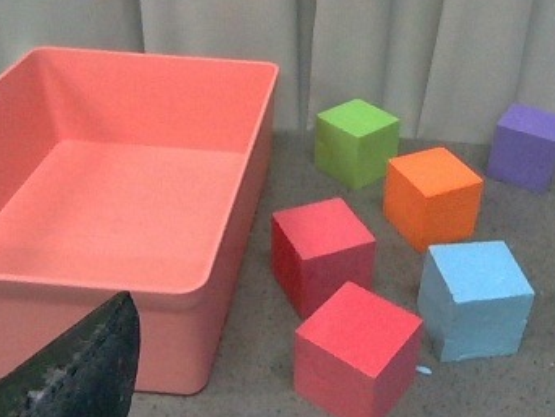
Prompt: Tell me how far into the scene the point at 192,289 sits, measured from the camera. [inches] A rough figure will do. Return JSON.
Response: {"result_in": 14}

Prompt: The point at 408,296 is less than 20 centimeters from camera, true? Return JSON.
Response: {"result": false}

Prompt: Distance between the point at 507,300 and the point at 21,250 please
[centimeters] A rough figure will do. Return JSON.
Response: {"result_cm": 39}

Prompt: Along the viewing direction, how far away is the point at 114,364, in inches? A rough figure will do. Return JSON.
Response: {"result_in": 4}

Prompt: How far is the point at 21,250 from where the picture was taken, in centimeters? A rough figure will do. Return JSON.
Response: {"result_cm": 56}

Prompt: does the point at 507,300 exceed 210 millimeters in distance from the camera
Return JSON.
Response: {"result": true}

